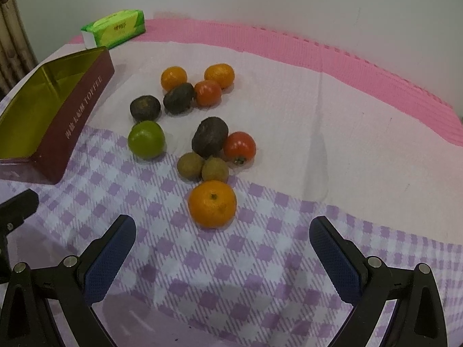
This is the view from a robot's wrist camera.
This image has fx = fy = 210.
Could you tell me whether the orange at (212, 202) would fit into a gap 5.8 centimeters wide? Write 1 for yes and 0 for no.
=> 1
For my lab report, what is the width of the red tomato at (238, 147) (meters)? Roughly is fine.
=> 0.03 meters
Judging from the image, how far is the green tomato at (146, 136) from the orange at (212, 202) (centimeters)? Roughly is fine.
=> 9 centimeters
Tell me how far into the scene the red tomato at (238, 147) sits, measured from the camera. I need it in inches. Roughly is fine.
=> 7 inches
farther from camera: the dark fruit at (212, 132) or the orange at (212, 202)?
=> The dark fruit
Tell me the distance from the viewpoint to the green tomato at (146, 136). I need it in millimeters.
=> 185 millimeters
